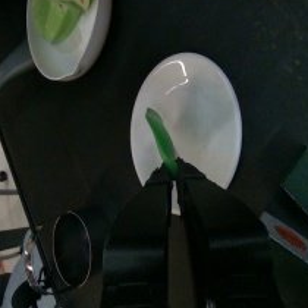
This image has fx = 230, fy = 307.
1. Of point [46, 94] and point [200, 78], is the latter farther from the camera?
no
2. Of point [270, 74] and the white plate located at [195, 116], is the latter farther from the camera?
yes
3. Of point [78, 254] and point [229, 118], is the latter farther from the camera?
no
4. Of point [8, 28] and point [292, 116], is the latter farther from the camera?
no
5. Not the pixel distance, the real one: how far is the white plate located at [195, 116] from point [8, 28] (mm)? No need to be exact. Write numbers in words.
three hundred fourteen millimetres
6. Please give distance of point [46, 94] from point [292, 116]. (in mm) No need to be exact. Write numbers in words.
two hundred seventy millimetres
